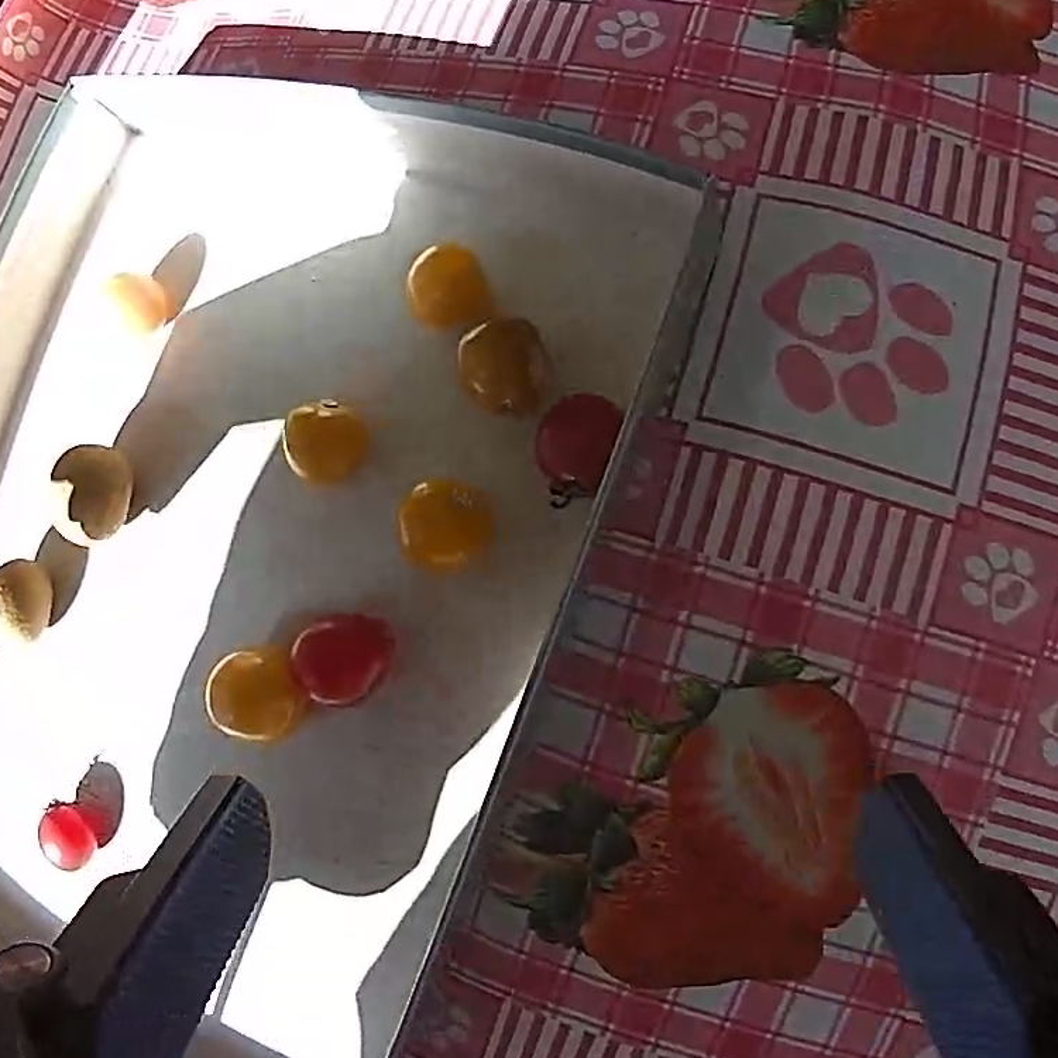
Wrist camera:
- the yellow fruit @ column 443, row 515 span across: 2.2cm
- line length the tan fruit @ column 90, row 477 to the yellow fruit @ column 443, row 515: 10.3cm
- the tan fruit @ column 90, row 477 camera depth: 21.0cm
